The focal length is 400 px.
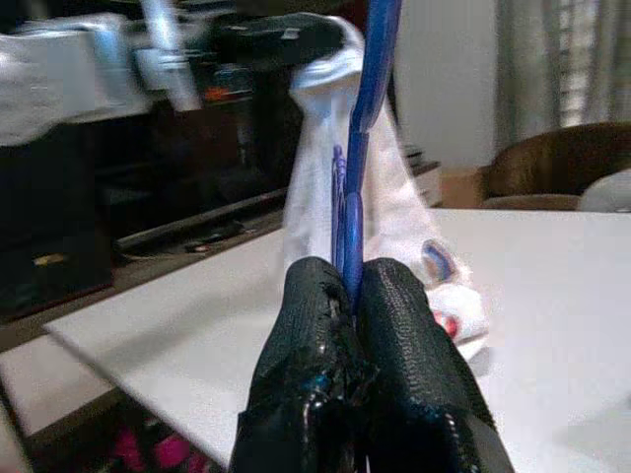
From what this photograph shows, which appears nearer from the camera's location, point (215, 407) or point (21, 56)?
point (21, 56)

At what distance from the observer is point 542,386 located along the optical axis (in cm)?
29.9

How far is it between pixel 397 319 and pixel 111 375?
43.2cm

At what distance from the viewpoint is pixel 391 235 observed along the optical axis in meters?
0.318

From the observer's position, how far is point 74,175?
2.977ft

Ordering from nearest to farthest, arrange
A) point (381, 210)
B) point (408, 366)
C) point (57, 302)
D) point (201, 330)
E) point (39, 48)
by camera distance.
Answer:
point (408, 366) < point (39, 48) < point (381, 210) < point (201, 330) < point (57, 302)

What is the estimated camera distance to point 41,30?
0.755 ft

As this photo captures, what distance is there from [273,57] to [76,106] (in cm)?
12.5

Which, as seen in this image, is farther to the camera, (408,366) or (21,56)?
(21,56)

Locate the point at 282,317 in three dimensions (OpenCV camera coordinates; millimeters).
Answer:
(-6, 15, 72)

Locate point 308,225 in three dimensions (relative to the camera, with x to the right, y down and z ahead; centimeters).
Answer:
(-0.4, -0.8, 31.0)

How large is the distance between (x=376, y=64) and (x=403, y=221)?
0.245 meters

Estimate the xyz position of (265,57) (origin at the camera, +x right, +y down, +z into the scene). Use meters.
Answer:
(-0.030, -0.113, 0.253)

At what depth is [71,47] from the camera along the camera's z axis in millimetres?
230

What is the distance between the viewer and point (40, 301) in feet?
2.873

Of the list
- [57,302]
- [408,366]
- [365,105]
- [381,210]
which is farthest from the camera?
[57,302]

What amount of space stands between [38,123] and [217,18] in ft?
0.419

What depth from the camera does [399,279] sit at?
0.082 m

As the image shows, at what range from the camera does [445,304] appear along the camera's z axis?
1.092ft

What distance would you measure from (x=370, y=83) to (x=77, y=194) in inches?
39.39

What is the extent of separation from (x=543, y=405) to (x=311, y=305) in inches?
11.24

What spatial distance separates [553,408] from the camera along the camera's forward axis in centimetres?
27.7
